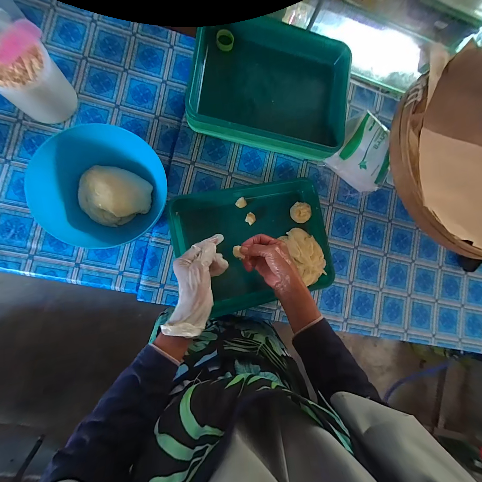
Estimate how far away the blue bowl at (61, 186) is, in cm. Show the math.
Opposite edges: (24, 186), (167, 186)
Physical size: about 30.9 cm
Size in pixels = 167 - 24 = 143 px
Focal length: about 220 px
Depth = focal length * physical size / size in pixels = 220 * 30.9 / 143 = 47.5 cm
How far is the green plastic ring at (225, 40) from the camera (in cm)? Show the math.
Opposite edges: (225, 29), (225, 51)
Physical size: about 5.3 cm
Size in pixels = 51 - 29 = 22 px
Depth = focal length * physical size / size in pixels = 220 * 5.3 / 22 = 53.0 cm
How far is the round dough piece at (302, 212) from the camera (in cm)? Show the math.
Opposite edges: (289, 212), (311, 212)
Physical size: about 5.7 cm
Size in pixels = 311 - 289 = 22 px
Depth = focal length * physical size / size in pixels = 220 * 5.7 / 22 = 57.0 cm
